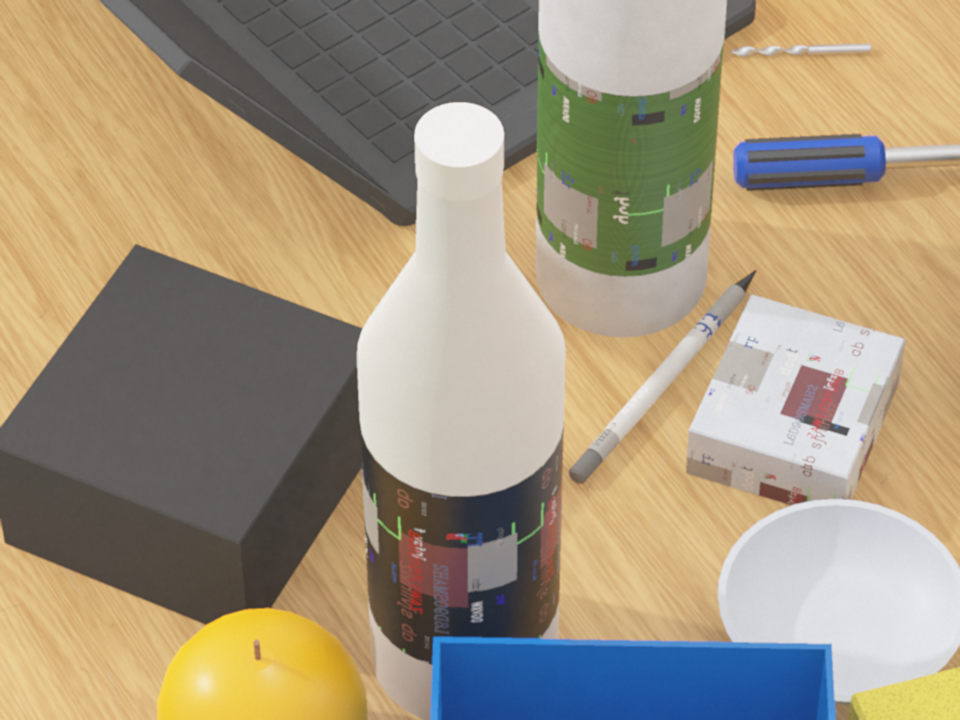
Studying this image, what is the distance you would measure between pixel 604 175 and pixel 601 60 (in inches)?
2.61

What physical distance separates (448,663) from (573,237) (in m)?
0.23

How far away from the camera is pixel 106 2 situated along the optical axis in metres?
1.42

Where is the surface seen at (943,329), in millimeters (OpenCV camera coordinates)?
(202, -13, 1528)

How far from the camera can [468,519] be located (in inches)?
50.79

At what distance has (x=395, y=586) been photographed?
1339 millimetres

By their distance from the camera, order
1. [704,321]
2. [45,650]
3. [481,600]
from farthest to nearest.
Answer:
1. [704,321]
2. [45,650]
3. [481,600]

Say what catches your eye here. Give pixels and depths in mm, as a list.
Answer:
- bottle (459, 424): 1250 mm

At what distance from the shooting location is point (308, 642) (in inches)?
52.55

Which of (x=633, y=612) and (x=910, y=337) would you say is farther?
(x=910, y=337)

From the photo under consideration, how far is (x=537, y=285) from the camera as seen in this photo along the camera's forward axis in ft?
5.07

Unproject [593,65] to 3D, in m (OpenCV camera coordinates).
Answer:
(0.045, -0.118, 1.403)

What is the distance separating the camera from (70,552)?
143.3 centimetres

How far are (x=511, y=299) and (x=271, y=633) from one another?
0.18 meters

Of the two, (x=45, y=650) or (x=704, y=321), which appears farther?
(x=704, y=321)

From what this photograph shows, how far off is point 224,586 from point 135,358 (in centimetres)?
10.4

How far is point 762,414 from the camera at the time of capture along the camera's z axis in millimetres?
1458

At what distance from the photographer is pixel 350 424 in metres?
1.44
